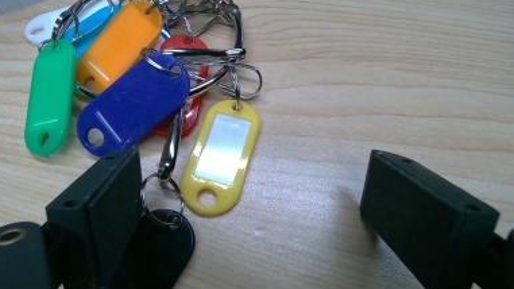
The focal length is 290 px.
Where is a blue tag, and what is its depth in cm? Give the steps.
Position in the image: (145, 96)
Opposite edges: (83, 143), (184, 66)
Size in the image = √((184 − 83)² + (143 − 66)²) = 127 px
True size ≈ 4.7 cm
Depth = focal length × true size / size in the image = 290 × 4.7 / 127 = 10.7 cm
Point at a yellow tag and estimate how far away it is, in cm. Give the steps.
Position in the image: (216, 166)
Opposite edges: (201, 215), (236, 111)
Size in the image = √((236 − 201)² + (215 − 111)²) = 110 px
True size ≈ 4.3 cm
Depth = focal length × true size / size in the image = 290 × 4.3 / 110 = 11.3 cm
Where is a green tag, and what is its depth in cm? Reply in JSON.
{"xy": [47, 120], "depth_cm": 10.9}
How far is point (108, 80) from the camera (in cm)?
11.8
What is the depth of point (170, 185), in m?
0.11
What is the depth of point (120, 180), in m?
0.07
